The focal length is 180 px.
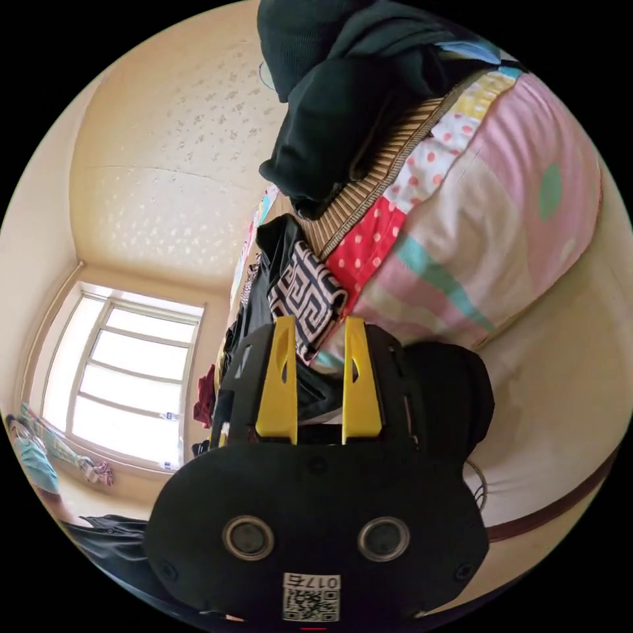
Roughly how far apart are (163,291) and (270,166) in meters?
2.791

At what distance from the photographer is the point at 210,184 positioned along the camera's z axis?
1.383 m

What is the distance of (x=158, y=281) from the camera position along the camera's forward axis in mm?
2080

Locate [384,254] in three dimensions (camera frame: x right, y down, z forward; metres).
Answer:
(0.063, -0.060, 0.155)

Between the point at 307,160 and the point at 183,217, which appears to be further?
the point at 183,217

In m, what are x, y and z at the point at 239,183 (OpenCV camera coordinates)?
(-0.763, -1.390, 1.465)

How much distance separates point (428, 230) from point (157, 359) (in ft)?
8.825

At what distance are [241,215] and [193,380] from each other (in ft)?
6.260

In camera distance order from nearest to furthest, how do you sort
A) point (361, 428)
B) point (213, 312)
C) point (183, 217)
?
point (361, 428), point (183, 217), point (213, 312)

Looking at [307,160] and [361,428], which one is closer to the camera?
[361,428]

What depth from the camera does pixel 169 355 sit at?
187.7cm

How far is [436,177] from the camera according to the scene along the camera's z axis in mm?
108

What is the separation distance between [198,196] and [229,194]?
350mm

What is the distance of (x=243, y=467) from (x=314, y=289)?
0.668 ft

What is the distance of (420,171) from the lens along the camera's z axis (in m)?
0.117

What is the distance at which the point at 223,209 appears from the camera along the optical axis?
1645 mm

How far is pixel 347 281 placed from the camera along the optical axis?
0.192 m

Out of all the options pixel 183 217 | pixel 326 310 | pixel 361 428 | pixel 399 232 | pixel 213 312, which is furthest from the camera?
pixel 213 312

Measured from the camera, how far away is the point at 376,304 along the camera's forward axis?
0.186 metres

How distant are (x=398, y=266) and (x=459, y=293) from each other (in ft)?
0.264

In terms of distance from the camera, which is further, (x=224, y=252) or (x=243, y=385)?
(x=224, y=252)

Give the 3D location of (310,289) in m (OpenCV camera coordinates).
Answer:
(-0.005, -0.040, 0.232)

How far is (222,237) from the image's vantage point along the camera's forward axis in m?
1.915
